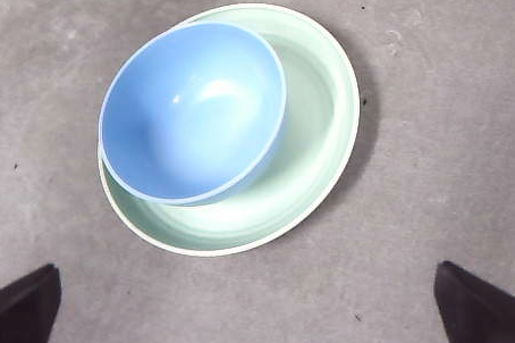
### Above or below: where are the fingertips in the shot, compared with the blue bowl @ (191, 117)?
below

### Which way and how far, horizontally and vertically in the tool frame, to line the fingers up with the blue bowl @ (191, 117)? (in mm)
left: 45, then down: 45

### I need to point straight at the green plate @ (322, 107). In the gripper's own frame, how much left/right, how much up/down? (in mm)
right: 55, then down: 29

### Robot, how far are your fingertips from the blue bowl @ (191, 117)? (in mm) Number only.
290

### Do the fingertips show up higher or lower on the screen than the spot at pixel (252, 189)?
lower

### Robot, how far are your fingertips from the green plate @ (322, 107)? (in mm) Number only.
264

